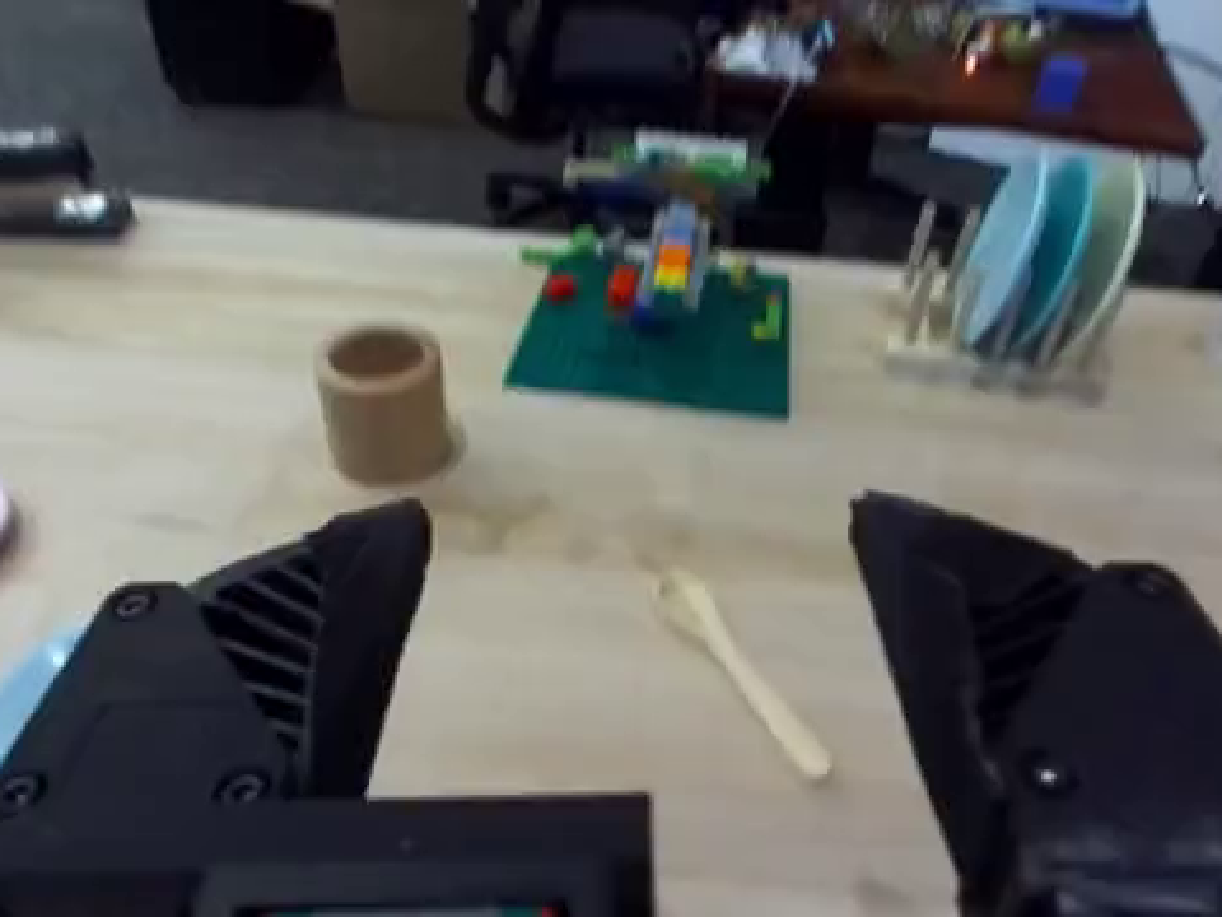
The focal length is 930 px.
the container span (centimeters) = 8.0
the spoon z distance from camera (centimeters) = 37.6
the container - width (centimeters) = 5.6
